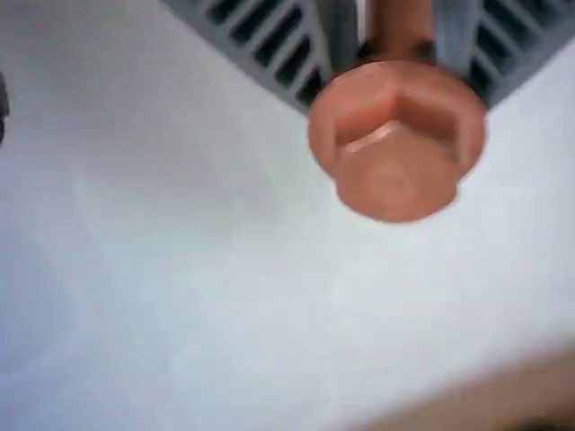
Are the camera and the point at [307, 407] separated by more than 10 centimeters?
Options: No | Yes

Yes

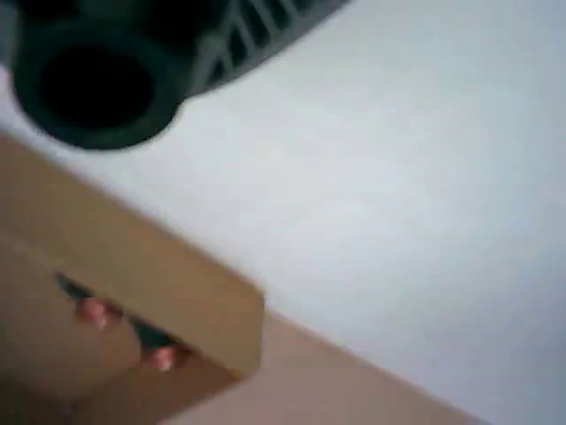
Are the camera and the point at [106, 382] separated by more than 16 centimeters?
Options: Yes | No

Yes

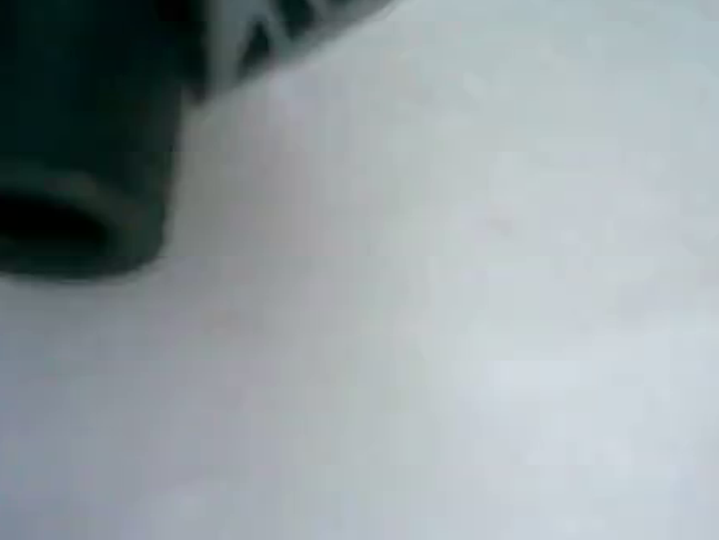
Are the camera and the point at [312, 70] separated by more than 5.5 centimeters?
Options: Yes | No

Yes

